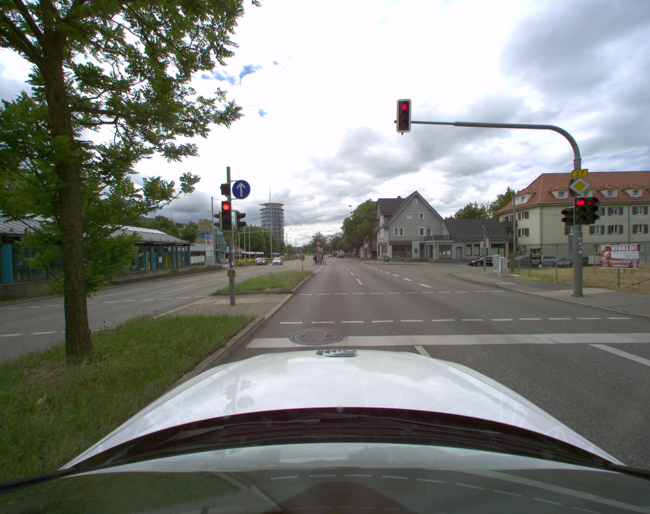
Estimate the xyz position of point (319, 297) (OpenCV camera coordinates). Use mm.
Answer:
(-194, 1444, 9205)

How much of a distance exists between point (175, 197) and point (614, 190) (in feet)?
198

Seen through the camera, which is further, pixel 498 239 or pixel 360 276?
pixel 498 239

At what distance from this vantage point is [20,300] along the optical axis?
11937 millimetres

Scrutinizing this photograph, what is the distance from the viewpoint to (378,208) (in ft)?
163

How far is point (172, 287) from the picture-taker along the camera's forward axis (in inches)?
584

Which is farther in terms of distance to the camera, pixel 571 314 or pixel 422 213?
pixel 422 213

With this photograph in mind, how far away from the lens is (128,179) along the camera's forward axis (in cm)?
354

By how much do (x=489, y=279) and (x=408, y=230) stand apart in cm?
3106

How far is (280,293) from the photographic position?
9.98 metres

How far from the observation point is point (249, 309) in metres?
7.18

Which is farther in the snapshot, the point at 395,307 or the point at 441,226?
the point at 441,226

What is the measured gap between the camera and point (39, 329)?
6249 mm

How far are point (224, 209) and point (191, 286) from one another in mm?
8843

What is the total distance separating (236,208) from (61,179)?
16.4 feet

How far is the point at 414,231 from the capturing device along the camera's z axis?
4305 centimetres

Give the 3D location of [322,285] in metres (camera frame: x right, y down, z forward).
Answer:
(-0.10, 1.42, 12.95)

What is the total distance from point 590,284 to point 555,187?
41.5m

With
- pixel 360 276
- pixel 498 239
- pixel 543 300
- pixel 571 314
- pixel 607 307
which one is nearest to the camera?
pixel 571 314

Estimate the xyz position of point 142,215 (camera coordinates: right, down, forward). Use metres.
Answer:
(-2.57, -0.58, 3.64)

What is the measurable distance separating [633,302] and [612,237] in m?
48.1

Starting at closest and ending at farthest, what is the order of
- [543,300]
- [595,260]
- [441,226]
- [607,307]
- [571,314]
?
[571,314] → [607,307] → [543,300] → [595,260] → [441,226]

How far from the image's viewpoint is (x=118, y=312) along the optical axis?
780 cm
